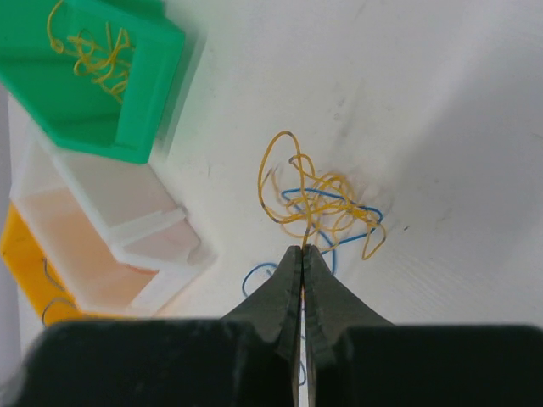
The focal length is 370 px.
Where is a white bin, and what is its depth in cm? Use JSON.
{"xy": [103, 215], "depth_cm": 29.2}
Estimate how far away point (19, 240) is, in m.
0.435
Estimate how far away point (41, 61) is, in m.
0.338
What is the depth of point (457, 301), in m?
0.234
